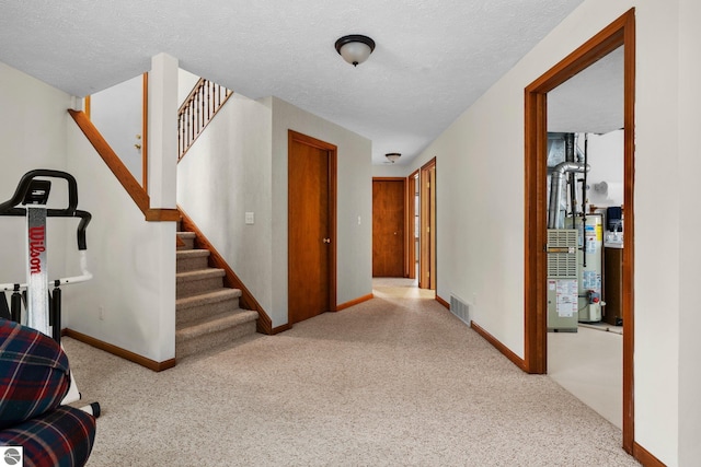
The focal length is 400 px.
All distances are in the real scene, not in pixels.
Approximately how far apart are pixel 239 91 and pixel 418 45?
5.89 ft

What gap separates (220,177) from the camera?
4.39m

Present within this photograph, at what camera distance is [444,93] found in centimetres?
382

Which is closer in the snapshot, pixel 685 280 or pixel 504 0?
pixel 685 280

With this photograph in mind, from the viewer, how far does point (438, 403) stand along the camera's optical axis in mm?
2404

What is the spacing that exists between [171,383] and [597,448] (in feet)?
8.19

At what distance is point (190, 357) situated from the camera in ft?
10.6

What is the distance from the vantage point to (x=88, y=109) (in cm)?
415

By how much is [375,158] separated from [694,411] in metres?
6.26

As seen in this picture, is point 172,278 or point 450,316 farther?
point 450,316

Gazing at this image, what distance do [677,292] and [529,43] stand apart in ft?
6.26

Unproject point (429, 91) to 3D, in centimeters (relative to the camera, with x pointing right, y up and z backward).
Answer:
(74, 133, -375)

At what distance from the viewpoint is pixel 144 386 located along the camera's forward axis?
2.62 meters

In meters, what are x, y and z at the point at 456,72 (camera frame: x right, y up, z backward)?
(0.87, 1.32, -3.29)

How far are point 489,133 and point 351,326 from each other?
2.38 metres

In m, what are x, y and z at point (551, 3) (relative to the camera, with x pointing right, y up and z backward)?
(1.13, 1.29, -2.25)

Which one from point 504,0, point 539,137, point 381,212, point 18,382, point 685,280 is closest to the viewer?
point 18,382

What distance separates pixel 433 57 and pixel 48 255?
3.74m

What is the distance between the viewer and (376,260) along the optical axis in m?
8.44

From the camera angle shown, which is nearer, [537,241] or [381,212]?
[537,241]

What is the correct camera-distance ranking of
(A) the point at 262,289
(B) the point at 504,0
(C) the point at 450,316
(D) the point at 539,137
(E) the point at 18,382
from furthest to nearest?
(C) the point at 450,316 → (A) the point at 262,289 → (D) the point at 539,137 → (B) the point at 504,0 → (E) the point at 18,382

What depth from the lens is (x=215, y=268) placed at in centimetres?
434

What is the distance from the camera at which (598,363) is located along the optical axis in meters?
3.21
